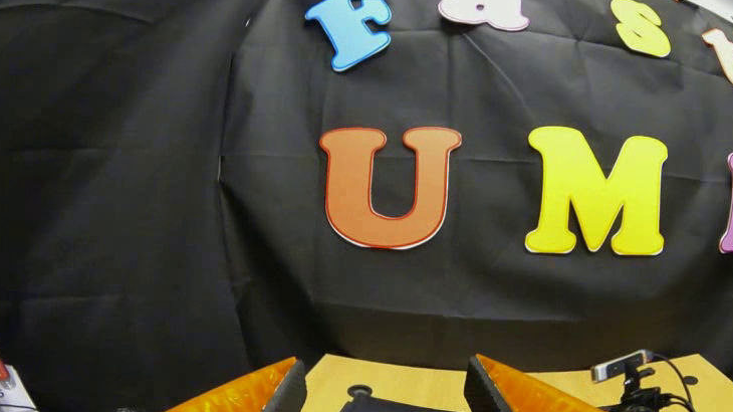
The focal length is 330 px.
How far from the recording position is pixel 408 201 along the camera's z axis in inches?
27.18

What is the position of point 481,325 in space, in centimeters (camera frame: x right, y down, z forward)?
(25.4, 29.8, 63.4)

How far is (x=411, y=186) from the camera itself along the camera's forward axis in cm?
69.1

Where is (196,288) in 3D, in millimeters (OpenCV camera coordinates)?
(-448, 231, 727)

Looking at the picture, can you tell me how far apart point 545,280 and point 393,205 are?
0.38m

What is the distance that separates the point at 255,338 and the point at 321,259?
0.36 m

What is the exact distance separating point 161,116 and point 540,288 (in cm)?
98.5

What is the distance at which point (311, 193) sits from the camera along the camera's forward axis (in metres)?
0.77

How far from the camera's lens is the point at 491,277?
2.048 ft

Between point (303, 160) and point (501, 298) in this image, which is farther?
point (303, 160)

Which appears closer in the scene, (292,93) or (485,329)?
(485,329)

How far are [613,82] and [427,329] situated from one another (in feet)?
2.66

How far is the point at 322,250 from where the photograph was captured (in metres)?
0.75

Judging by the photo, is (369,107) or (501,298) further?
(369,107)

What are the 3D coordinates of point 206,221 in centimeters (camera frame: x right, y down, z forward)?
(-42.1, 3.8, 76.9)

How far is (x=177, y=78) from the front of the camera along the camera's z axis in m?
0.66

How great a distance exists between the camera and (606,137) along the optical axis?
55.0 cm

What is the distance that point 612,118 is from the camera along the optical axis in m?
0.55

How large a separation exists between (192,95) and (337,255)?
1.996 feet

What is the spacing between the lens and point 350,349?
770mm

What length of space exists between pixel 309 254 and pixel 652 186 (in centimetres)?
83.7
